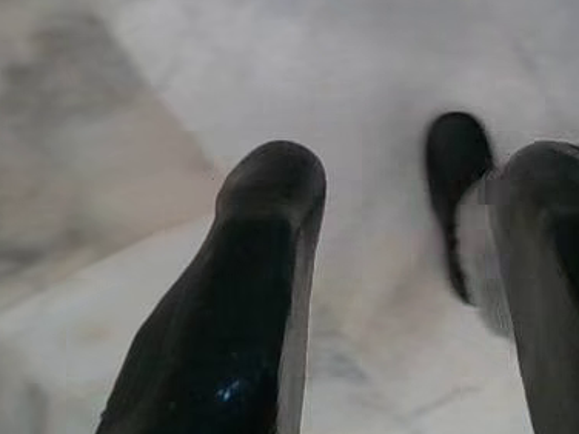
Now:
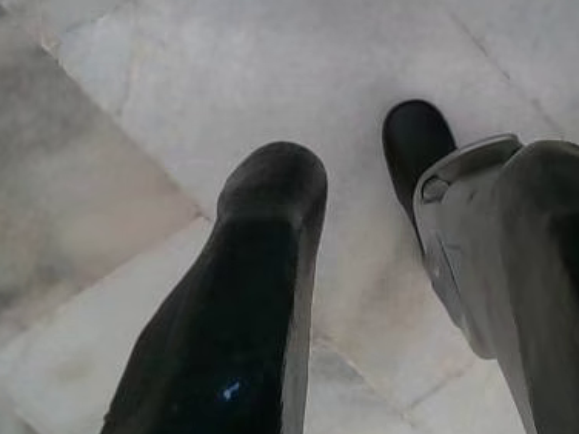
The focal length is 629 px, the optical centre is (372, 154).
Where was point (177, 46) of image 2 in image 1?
[230, 30]
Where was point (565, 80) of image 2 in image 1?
out of view
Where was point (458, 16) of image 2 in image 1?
[512, 34]
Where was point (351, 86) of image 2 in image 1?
[397, 91]
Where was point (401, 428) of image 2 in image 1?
out of view
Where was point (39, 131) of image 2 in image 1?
[83, 97]
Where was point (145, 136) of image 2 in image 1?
[187, 114]
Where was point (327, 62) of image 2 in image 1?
[376, 64]
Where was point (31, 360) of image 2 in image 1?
[46, 321]
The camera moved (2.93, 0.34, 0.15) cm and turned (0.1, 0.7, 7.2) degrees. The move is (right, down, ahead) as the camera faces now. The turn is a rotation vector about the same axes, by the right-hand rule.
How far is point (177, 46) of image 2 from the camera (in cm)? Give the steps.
In image 1: (230, 30)
Lens distortion: small
With the camera's turn undone = (230, 30) rotated by (-0.1, -0.7, -7.2) degrees = (208, 50)
Shift in x = 208 - 177 = 31 px
Pixels from centre = 208 - 372 = -164 px
Depth = (focal length * move right - pixels from centre * move ahead) / shift = (629 * 2.93 - (-164) * 0.15) / 31 = (1842.97 - (-24.6)) / 31 = 1867.57 / 31 = 60.2 cm
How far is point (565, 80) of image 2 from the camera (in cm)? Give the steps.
In image 1: out of view, so can't triangulate
Depth ~ 60.8 cm
